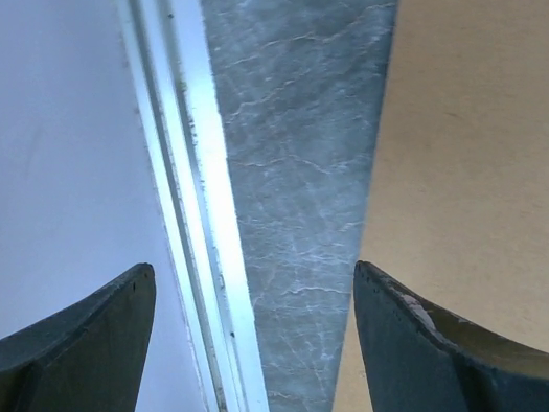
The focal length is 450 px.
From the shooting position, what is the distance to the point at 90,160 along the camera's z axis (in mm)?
257

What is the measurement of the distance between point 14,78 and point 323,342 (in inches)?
8.12

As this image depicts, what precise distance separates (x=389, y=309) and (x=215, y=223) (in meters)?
0.169

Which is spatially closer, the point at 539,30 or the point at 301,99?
the point at 539,30

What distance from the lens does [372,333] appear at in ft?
0.405

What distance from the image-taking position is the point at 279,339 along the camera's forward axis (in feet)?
0.853

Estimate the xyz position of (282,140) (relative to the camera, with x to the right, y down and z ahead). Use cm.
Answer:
(0.4, -3.1, 21.4)

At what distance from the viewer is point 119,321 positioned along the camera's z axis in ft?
0.352

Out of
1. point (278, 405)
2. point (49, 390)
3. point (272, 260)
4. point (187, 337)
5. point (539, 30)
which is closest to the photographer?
point (49, 390)

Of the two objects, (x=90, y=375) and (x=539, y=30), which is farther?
(x=539, y=30)

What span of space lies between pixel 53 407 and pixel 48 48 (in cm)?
20.6

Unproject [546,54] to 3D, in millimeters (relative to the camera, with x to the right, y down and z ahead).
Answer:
(98, -54, 166)

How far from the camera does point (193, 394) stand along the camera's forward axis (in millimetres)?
357

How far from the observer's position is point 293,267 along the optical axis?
0.238 m

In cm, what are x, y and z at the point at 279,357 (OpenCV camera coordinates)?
(0.3, 8.9, 26.5)

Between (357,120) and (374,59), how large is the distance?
2.6 centimetres

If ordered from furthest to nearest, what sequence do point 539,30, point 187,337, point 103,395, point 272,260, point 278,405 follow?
point 187,337
point 278,405
point 272,260
point 539,30
point 103,395

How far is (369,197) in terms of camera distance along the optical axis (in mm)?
209

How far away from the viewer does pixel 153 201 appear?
1.022 feet

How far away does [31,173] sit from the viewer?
220mm

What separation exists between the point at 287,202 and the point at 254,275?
50 mm

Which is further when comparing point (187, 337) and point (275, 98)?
point (187, 337)

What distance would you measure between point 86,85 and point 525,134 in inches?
8.68
